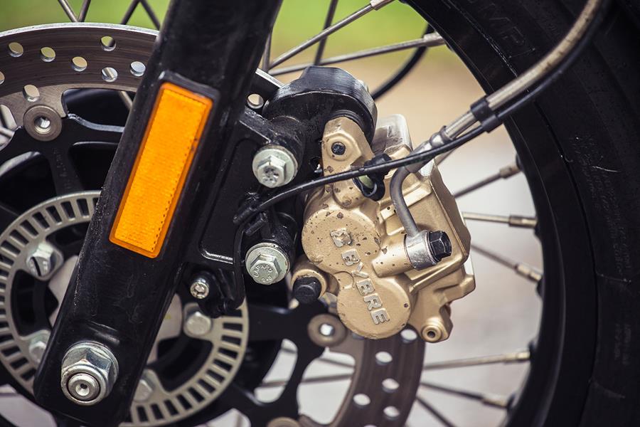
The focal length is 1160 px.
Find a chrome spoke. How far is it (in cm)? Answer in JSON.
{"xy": [370, 53], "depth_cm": 78.4}
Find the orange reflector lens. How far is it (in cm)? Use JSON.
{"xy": [161, 169], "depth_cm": 58.7}
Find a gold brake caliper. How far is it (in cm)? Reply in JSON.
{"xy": [378, 241], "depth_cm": 62.5}
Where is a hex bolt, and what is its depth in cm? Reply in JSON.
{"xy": [88, 373], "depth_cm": 63.8}
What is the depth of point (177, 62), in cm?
56.5
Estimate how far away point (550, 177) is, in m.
0.638
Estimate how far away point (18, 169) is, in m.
0.696
